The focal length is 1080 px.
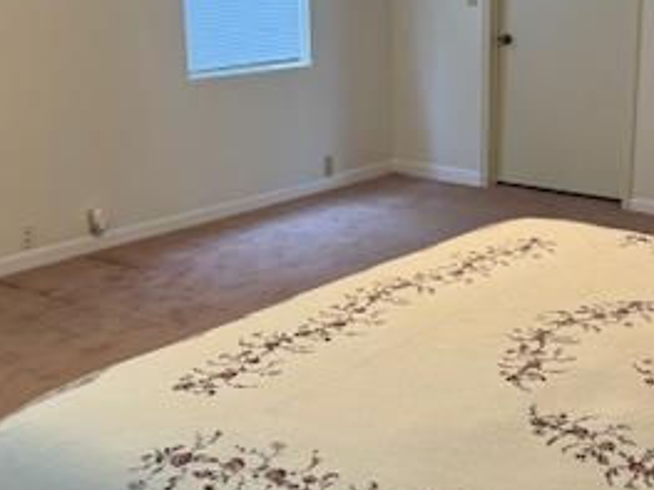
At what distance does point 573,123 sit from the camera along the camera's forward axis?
5.88m

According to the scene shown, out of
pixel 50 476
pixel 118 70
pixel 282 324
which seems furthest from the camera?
pixel 118 70

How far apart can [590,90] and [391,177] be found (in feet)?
4.49

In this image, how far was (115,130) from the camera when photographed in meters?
5.12

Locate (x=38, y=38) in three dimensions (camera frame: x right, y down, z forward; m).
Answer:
(-1.19, -0.87, 4.75)

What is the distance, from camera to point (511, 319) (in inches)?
86.1

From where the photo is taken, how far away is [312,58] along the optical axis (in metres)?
5.98

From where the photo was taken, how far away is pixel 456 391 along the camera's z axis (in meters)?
1.86

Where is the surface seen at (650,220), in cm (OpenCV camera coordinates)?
(167, -13, 542)

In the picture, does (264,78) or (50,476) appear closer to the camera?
(50,476)

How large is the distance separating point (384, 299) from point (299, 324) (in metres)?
0.23

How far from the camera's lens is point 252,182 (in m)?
5.81

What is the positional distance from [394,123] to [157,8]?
189 cm

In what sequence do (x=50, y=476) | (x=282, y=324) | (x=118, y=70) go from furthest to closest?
(x=118, y=70) > (x=282, y=324) > (x=50, y=476)

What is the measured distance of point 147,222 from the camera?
17.5 ft

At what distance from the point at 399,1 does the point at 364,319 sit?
445 centimetres

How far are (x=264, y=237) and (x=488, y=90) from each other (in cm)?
168

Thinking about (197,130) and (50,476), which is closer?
(50,476)

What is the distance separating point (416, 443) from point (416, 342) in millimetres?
428

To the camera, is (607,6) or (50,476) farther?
(607,6)

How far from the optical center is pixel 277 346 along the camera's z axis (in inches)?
82.6

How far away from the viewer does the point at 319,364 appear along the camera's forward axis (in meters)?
2.00

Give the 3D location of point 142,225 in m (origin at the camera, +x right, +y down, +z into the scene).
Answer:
(-0.85, -0.10, 5.31)
